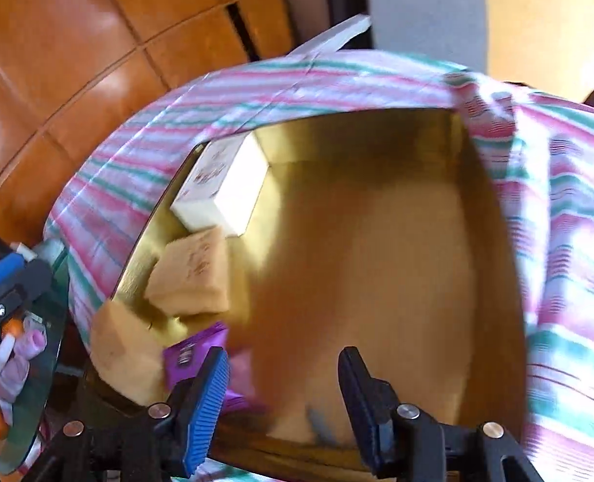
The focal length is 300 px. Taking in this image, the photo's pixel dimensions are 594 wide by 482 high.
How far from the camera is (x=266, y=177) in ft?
1.03

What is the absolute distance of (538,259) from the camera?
169 mm

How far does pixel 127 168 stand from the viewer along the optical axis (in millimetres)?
478

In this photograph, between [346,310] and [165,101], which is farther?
[165,101]

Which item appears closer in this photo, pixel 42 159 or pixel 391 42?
pixel 42 159

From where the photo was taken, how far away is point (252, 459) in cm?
13.0

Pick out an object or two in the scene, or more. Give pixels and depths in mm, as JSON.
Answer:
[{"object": "purple packet", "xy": [192, 352], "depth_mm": 172}, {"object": "white carton", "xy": [225, 191], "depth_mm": 252}, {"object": "open gold tin", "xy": [498, 225], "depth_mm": 152}]

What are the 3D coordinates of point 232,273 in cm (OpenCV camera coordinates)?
(-5.5, 2.7, 24.8)

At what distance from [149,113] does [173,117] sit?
161mm

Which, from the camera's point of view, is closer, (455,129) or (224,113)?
(455,129)

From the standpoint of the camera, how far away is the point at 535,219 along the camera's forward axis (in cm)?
18.3

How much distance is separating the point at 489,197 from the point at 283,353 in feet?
0.58

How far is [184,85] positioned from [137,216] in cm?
50.9

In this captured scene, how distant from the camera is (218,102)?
0.51 meters

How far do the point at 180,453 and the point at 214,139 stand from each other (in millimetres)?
303

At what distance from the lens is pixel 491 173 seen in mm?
230

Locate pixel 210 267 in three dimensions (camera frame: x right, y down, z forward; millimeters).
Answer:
(-65, 19, 216)

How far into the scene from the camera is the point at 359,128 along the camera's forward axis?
0.27m
